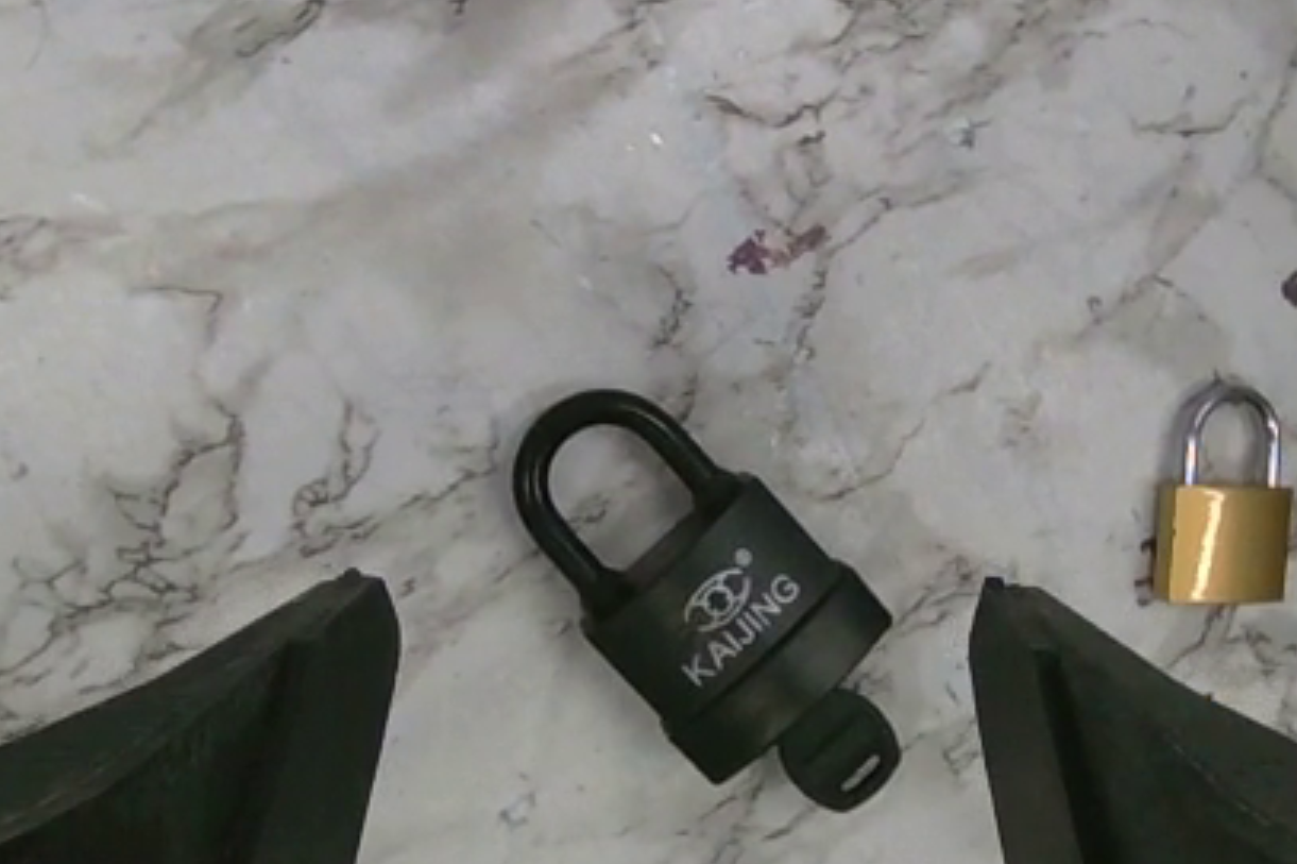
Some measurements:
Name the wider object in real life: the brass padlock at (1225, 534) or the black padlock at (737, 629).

black padlock

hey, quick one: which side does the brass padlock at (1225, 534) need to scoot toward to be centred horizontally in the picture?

left

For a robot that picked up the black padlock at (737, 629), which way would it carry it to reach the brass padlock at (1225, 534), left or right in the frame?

right

